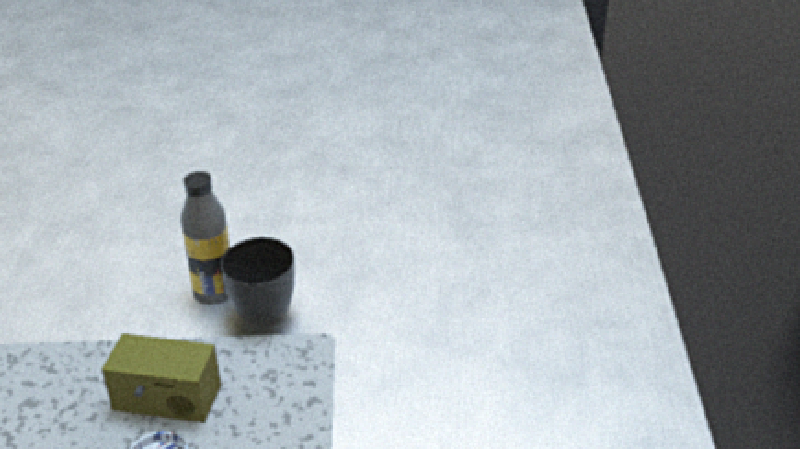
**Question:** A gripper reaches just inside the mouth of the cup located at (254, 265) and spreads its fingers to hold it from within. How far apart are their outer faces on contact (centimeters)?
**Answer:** 7.7 cm

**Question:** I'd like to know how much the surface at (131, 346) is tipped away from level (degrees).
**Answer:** 0 degrees

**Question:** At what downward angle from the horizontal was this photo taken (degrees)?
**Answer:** 38 degrees

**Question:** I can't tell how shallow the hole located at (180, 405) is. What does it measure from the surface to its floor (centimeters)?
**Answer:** 1.2 cm

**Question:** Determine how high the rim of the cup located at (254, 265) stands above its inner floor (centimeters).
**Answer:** 7.0 cm

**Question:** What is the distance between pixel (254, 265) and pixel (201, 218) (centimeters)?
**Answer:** 9.7 cm

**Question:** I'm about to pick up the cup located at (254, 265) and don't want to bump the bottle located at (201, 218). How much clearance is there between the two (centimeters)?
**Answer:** 0.7 cm

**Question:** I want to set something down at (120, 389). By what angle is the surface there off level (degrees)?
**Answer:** 90 degrees

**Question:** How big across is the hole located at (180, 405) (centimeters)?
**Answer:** 3.0 cm

